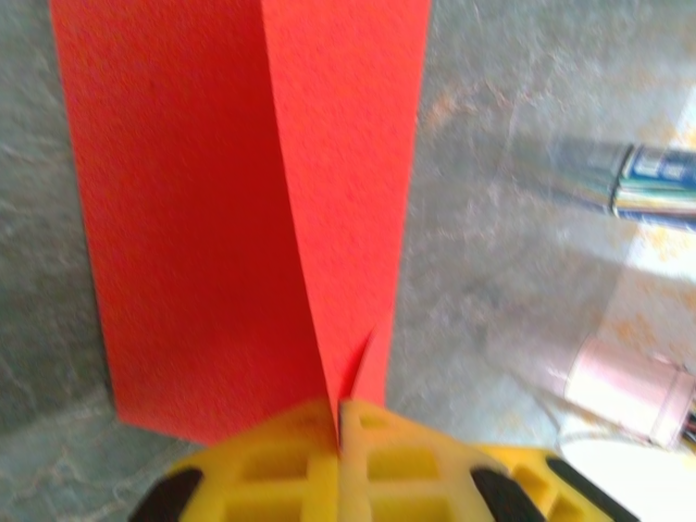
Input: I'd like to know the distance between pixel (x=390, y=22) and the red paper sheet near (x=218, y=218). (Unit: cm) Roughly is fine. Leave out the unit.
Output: 7
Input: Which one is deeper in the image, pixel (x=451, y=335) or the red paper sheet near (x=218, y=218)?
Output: pixel (x=451, y=335)
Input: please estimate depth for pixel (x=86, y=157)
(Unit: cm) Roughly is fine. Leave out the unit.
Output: 7
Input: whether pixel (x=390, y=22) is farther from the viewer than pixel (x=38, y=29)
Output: yep
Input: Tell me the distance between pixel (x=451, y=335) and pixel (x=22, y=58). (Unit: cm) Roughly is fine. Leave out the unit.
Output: 19
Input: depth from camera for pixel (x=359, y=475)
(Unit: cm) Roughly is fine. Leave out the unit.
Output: 6
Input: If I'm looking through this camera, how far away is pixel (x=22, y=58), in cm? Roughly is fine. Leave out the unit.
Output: 6
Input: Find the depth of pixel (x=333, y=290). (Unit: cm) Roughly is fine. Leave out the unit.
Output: 12
